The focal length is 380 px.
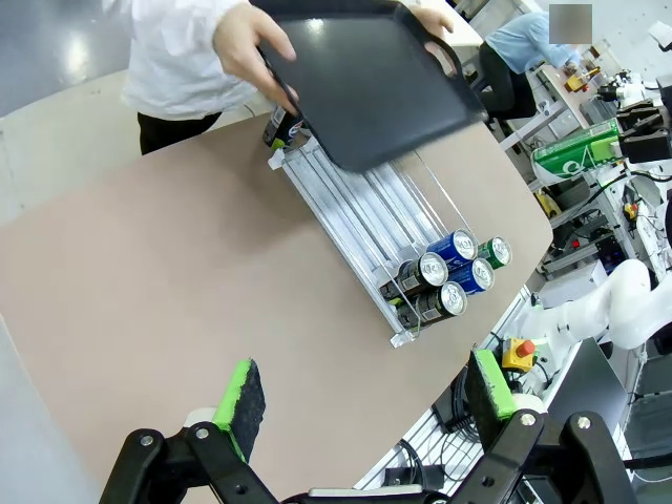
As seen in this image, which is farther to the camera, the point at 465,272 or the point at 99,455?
the point at 465,272

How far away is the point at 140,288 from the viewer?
0.47 metres

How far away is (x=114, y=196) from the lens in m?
0.48

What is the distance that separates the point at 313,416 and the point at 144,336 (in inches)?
10.20

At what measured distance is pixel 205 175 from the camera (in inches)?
22.16

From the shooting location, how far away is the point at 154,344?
44.9cm

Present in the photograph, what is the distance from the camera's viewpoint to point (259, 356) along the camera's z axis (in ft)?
1.67

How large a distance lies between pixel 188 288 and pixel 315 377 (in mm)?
221

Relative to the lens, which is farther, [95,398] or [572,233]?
[572,233]

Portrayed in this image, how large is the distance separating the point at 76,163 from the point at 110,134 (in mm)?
198

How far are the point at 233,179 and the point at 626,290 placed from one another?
87.9cm

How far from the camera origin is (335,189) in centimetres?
66.0

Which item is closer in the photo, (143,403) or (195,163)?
(143,403)

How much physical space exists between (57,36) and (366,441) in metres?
2.20

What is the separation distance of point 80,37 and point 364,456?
7.063ft

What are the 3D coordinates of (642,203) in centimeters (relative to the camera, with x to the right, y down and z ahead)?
(209.5, -36.5, 198.7)

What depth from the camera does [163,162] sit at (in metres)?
0.54

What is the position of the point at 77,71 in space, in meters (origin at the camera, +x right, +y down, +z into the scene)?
(-1.219, -0.870, 1.347)

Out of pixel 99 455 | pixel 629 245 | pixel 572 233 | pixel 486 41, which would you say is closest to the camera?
pixel 99 455

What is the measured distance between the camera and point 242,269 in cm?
54.1

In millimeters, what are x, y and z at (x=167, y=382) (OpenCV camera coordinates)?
(-217, 163, 441)

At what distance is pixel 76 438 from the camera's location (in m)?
0.36

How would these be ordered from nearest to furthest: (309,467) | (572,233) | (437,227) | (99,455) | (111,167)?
(99,455), (309,467), (437,227), (111,167), (572,233)
